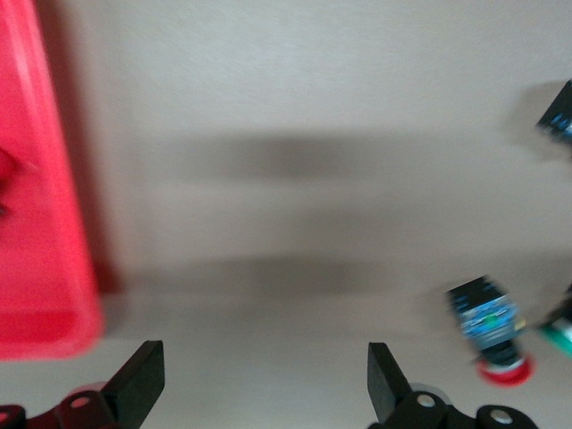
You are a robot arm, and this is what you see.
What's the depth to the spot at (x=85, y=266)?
approximately 8.9 inches
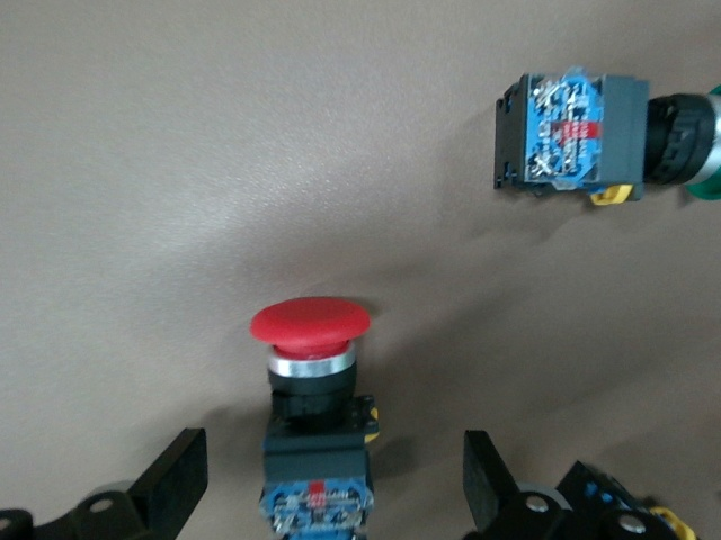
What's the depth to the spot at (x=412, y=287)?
approximately 6.4 inches
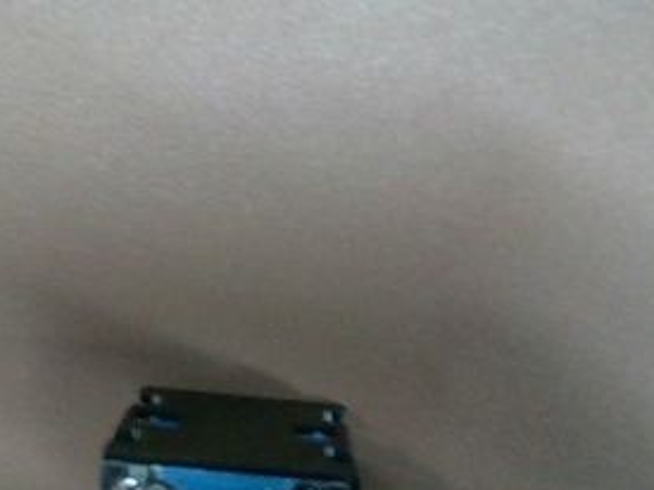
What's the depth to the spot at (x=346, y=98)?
approximately 5.3 inches
